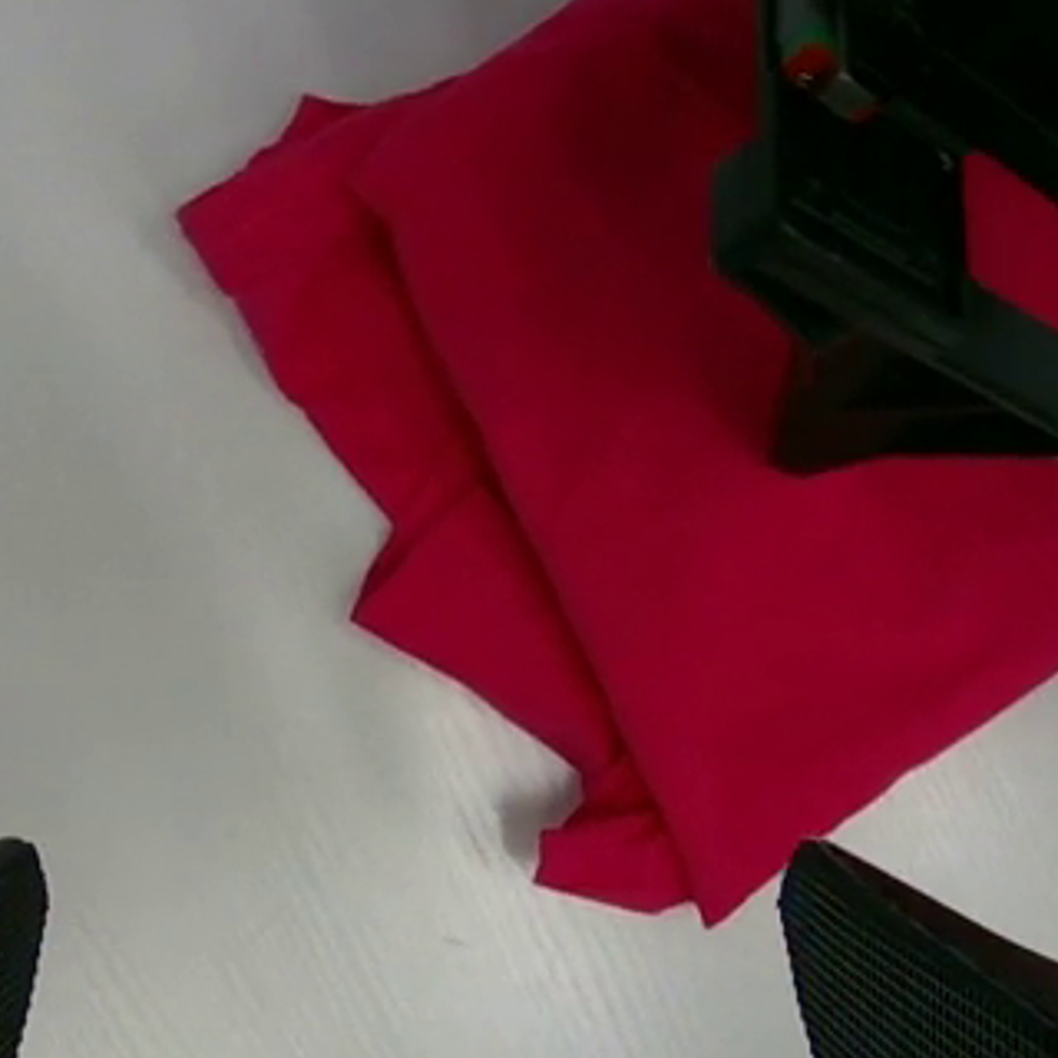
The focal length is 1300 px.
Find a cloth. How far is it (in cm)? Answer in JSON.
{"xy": [471, 279], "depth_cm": 32.3}
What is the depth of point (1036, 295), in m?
0.328
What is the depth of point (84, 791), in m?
0.359
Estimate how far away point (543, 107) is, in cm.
32.0
